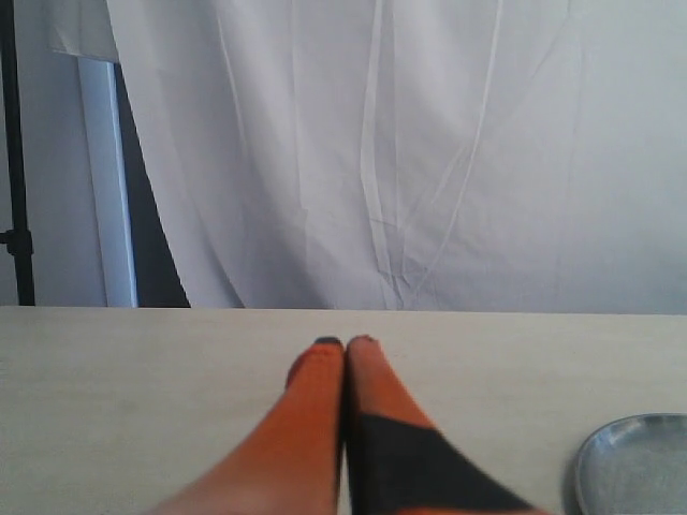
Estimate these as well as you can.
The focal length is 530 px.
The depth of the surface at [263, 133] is 78.1 centimetres.
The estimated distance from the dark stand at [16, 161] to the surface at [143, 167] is 19.3 centimetres.
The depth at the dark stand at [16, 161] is 86.4 centimetres.
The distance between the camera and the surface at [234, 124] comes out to 78.5 centimetres.
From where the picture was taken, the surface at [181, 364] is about 58.4 centimetres away.
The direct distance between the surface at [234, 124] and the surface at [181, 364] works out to 36.5 centimetres.
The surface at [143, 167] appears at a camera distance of 90.1 centimetres.
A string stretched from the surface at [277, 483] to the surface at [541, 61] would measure 79.4 centimetres.
